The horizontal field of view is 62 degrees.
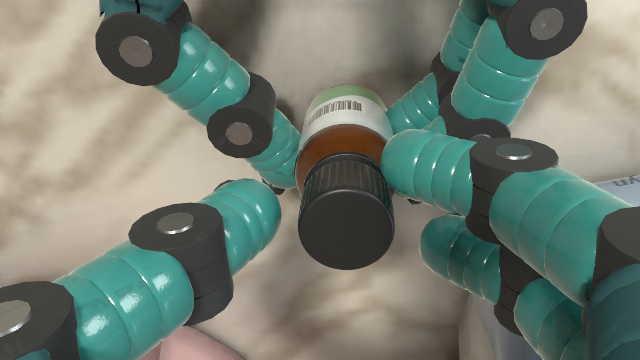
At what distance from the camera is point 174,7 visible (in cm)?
12.5

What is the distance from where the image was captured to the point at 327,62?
17.6 cm

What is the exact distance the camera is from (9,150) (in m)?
0.19

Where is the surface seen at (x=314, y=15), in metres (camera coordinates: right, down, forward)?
(-0.002, -0.052, 0.169)

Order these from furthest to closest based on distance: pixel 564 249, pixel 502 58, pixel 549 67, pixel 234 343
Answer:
1. pixel 234 343
2. pixel 549 67
3. pixel 502 58
4. pixel 564 249

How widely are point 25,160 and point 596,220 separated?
0.624 ft

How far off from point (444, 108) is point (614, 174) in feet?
0.28

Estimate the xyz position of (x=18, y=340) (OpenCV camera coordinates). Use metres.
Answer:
(-0.043, 0.023, 0.076)

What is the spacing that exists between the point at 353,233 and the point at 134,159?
0.356ft

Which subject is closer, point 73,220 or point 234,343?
point 73,220

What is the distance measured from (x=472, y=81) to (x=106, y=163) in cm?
13.4

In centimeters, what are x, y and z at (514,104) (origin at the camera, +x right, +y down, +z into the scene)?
(4.8, -1.8, 13.0)

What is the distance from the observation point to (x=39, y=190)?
7.92 inches

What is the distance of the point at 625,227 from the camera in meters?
0.07

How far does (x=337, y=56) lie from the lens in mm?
175

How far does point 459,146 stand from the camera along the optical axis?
4.21 inches

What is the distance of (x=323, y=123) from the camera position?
0.472 ft

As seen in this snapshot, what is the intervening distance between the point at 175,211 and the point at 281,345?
13.8cm

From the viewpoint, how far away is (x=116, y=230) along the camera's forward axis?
0.21 metres

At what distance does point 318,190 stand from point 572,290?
5.5 centimetres

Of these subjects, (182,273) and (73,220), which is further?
(73,220)

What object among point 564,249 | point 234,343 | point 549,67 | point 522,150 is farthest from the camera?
point 234,343
